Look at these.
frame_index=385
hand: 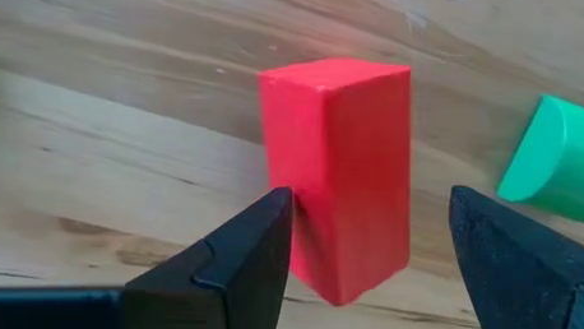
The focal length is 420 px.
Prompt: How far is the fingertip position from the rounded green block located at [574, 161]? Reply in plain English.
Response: The gap is 7 centimeters.

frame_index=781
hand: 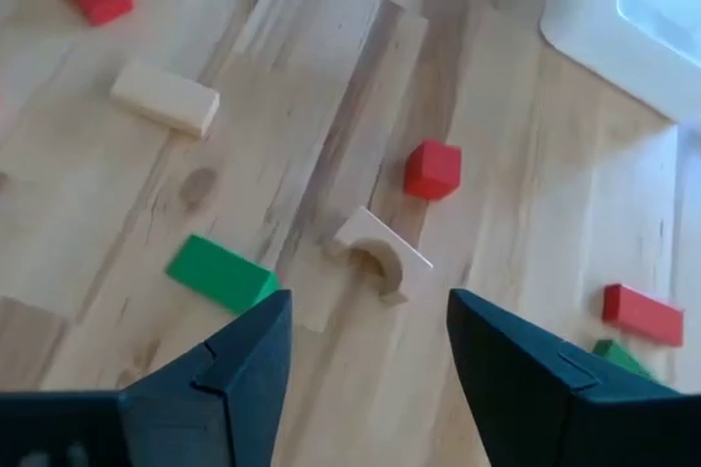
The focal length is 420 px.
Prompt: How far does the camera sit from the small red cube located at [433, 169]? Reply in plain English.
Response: Estimated at 29 centimeters.

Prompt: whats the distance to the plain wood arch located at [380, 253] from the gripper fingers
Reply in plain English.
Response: Close to 17 centimeters.

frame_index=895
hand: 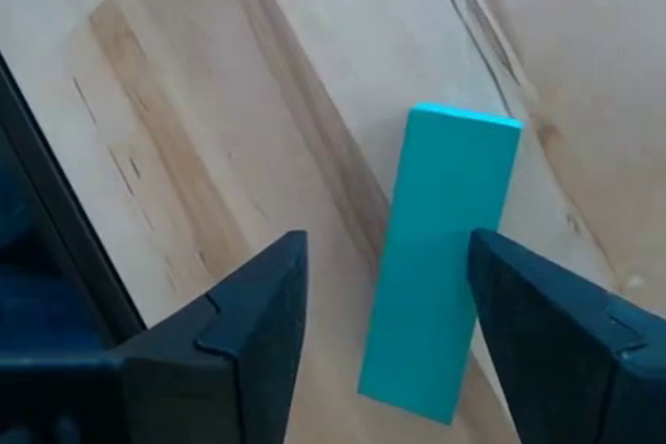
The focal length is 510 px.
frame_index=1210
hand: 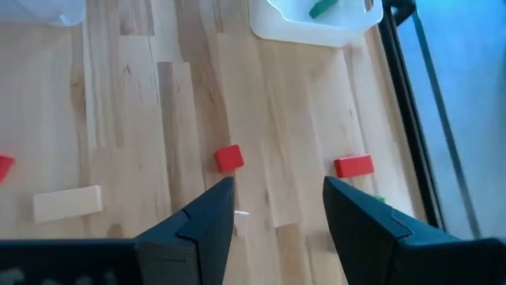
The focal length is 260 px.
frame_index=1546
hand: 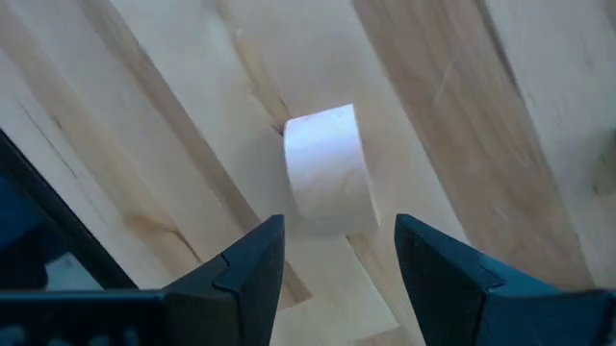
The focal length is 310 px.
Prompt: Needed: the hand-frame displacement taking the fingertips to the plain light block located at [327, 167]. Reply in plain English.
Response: It's 1 centimeter to the left, 1 centimeter up and 2 centimeters forward.

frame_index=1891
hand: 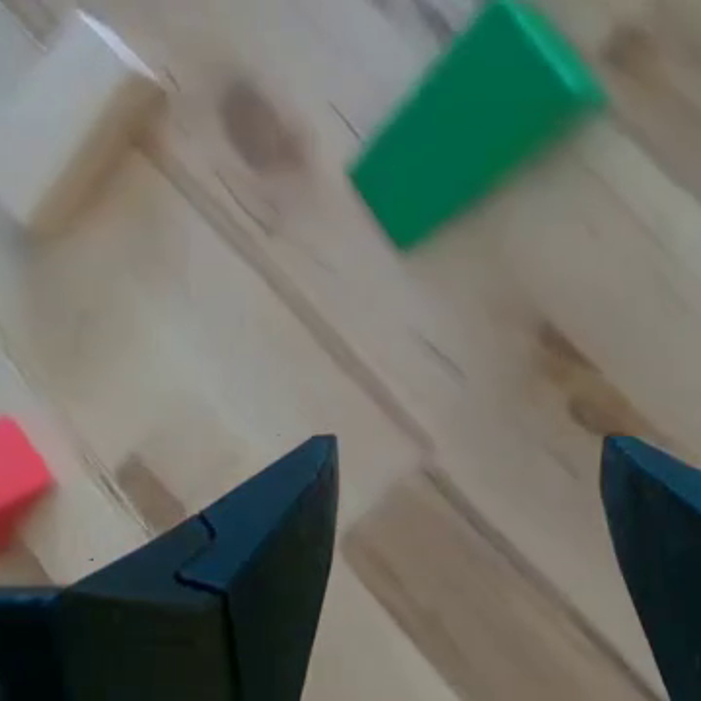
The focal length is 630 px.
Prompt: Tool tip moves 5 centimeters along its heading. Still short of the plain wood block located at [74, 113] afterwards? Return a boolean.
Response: true

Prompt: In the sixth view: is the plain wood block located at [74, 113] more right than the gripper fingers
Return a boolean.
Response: false

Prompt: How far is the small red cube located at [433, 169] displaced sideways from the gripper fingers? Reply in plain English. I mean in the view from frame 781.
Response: It's 5 centimeters to the right.

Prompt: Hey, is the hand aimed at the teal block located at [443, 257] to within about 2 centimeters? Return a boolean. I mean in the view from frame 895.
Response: true

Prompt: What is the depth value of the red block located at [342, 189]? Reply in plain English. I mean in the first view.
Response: Somewhere near 10 centimeters.

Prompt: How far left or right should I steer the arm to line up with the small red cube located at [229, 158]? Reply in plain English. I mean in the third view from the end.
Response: Just about 5 centimeters to the left.

